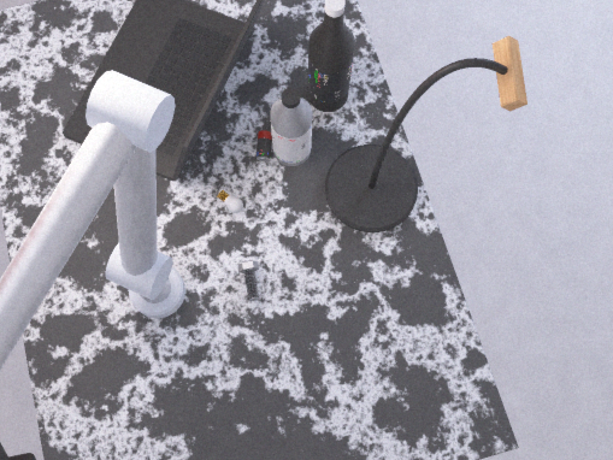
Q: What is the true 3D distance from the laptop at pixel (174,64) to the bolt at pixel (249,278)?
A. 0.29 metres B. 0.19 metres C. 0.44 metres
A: C
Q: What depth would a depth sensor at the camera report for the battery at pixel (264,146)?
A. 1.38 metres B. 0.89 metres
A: A
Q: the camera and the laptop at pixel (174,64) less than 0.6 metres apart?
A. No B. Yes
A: A
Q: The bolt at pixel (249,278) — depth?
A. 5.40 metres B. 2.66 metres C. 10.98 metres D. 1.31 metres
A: D
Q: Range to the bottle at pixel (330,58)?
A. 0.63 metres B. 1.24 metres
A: B
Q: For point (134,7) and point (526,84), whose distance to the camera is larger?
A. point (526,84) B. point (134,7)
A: A
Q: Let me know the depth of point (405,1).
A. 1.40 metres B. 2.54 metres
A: B
